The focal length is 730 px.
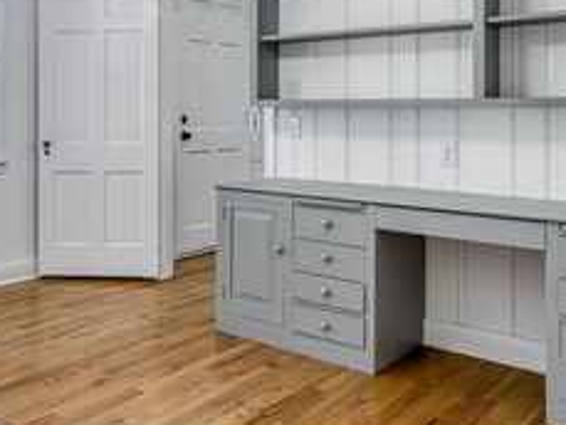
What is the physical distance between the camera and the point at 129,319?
4.11 meters

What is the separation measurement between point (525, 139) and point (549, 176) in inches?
7.5

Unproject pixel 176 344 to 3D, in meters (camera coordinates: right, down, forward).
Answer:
(-0.55, 0.65, 3.74)

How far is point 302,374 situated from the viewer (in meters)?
3.48

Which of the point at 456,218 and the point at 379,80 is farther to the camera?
the point at 379,80

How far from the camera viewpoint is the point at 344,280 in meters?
3.56

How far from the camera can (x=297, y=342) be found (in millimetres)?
3722

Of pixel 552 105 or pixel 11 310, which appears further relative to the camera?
pixel 11 310

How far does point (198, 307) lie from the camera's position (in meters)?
4.44

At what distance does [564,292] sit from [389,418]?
0.80 m

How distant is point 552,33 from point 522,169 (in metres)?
0.62

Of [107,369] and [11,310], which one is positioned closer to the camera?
[107,369]

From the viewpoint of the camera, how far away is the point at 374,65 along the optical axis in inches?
157

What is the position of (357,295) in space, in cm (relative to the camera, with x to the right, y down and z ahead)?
(29, 35, 353)

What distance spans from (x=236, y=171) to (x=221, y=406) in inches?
133

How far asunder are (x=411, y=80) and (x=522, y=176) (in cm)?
68

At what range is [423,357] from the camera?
153 inches

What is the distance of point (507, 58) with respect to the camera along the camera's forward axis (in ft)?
11.9

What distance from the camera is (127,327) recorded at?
3.97 metres

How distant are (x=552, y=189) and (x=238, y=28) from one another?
3184mm

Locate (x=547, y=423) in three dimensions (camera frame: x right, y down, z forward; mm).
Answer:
(926, 760, 3179)
